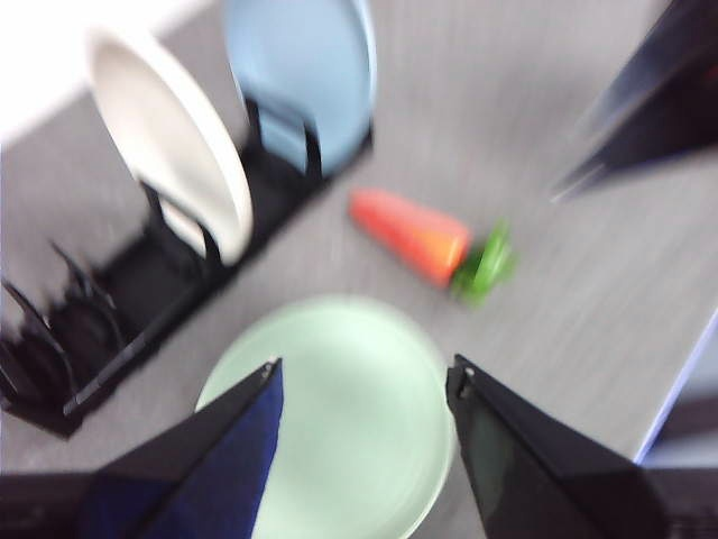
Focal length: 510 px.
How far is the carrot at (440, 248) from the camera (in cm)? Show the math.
Real size ≈ 15.2 cm
Opposite edges: (359, 225), (510, 269)
Size in the image = √((510 - 359)² + (269 - 225)²) = 157 px
Depth = focal length × real size / size in the image = 510 × 15.2 / 157 = 49.4 cm
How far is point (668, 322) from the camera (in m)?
0.405
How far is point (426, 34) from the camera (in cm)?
64.3
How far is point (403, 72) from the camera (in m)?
0.612
